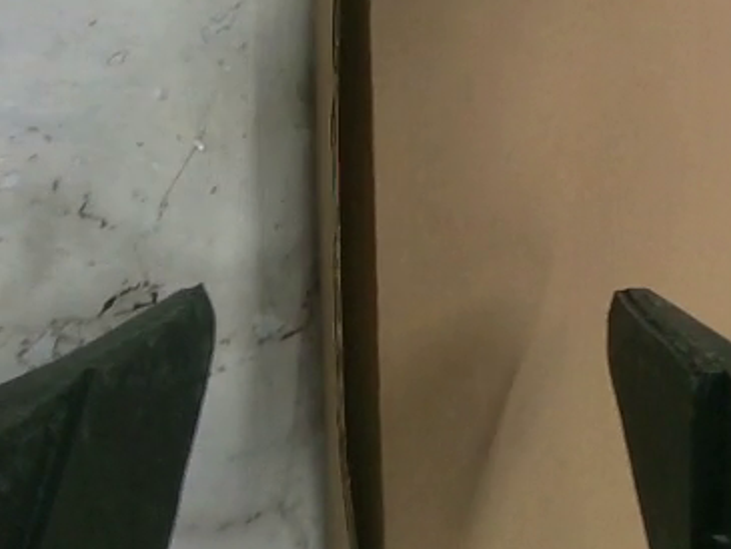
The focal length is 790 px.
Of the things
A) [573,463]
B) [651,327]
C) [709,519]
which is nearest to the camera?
[709,519]

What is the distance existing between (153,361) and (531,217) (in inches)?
3.40

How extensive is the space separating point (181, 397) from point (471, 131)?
77 millimetres

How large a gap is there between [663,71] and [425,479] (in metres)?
0.110

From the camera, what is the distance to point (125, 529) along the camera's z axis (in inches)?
4.45

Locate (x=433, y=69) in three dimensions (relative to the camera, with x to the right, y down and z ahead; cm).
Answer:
(1.4, -4.2, 15.7)

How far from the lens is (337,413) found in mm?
174

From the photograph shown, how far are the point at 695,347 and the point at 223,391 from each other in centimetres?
10.7

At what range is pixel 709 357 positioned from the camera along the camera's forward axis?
0.335 feet

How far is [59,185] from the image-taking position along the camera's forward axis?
0.162m

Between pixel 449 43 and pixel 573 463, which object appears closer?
pixel 449 43

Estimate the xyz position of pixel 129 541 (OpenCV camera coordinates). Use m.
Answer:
(-0.032, 0.036, 0.115)

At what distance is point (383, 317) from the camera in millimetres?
158

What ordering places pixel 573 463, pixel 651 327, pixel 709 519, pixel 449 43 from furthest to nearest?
pixel 573 463 > pixel 449 43 > pixel 651 327 > pixel 709 519

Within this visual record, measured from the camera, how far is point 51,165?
0.529 ft

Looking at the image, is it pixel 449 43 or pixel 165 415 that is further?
pixel 449 43

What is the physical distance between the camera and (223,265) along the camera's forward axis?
0.581 feet

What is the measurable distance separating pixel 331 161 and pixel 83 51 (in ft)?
0.178

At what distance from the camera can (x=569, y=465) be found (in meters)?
0.181

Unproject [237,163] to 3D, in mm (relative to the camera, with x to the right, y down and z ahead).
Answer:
(-28, -25, 176)

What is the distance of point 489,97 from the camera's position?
0.533 ft

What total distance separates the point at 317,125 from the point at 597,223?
0.068m
